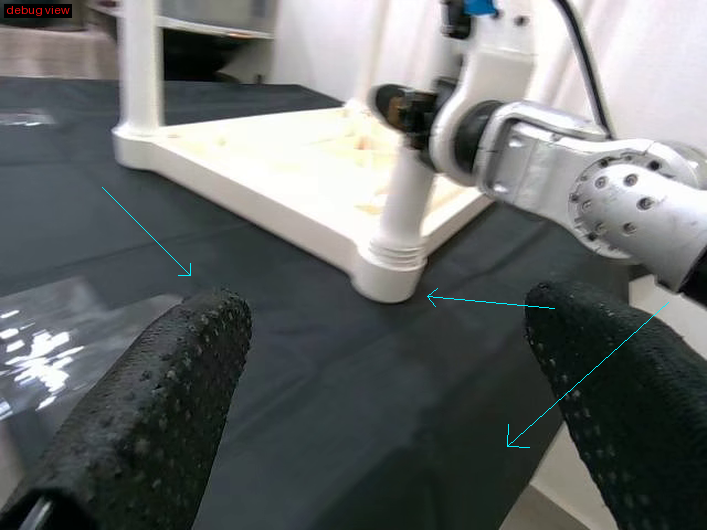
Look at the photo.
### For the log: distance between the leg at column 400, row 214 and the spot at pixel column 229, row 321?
261 mm

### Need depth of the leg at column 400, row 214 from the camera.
338 mm

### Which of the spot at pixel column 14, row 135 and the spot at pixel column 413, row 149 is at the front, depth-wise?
the spot at pixel column 413, row 149

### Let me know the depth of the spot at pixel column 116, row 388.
61 mm

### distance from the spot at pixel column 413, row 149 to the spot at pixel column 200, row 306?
249 mm

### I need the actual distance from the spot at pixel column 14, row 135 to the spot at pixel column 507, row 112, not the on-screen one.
497 mm

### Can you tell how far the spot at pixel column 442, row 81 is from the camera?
289 mm

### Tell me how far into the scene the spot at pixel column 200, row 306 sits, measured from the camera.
84 mm

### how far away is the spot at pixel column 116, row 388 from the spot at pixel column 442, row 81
279 mm

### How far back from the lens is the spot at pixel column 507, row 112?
242 mm

